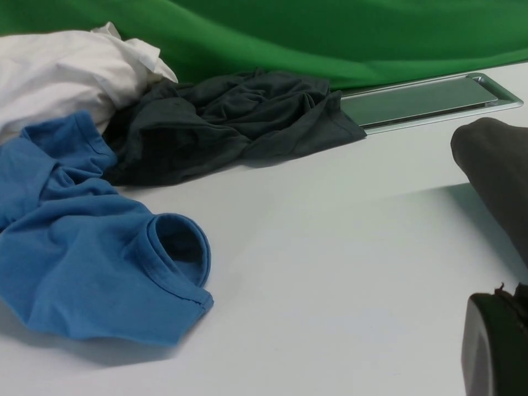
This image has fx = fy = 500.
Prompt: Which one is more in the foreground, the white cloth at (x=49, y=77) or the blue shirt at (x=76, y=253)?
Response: the blue shirt

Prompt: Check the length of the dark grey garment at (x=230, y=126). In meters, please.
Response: 0.244 meters

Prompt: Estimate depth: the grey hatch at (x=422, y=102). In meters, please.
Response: 0.590 meters

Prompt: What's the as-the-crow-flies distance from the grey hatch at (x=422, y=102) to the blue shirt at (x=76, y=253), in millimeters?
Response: 410 millimeters

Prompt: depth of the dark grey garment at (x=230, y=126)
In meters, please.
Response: 0.510 meters

